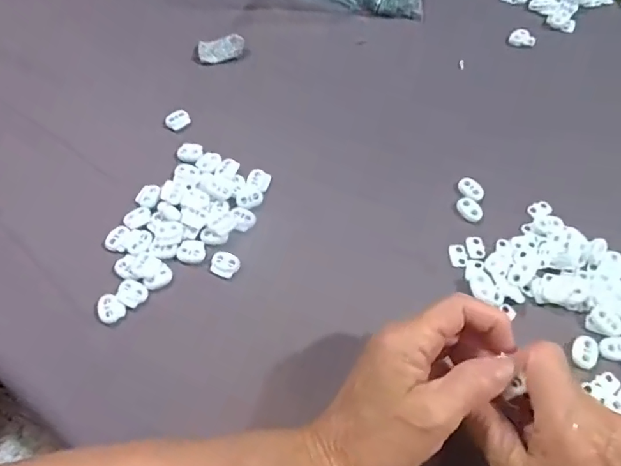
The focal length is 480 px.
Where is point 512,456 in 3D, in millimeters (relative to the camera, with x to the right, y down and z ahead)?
(104, 115, 252)

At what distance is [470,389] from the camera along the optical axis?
0.246 m

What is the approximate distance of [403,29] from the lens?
2.222 feet

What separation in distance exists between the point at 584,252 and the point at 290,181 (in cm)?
40.0

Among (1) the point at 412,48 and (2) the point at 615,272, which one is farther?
(1) the point at 412,48

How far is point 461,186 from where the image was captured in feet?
1.326

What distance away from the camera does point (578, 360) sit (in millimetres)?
333

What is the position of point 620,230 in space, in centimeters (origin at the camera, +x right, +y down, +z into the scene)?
(39.2, -0.4, 62.7)

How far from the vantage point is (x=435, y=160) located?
0.728 meters

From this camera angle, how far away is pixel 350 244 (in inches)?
28.69

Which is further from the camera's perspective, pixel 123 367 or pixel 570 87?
pixel 570 87

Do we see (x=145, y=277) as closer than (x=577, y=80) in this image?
Yes

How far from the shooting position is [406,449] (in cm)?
23.7

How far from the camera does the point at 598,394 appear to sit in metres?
0.325

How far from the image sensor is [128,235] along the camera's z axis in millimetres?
382

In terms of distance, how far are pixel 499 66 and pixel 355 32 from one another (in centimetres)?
20.8

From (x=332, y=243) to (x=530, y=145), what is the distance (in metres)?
0.311

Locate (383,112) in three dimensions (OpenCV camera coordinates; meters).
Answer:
(0.107, -0.176, 0.709)

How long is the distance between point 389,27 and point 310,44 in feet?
0.384

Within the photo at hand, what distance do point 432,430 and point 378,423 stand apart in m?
0.026

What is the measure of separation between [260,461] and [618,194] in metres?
0.594
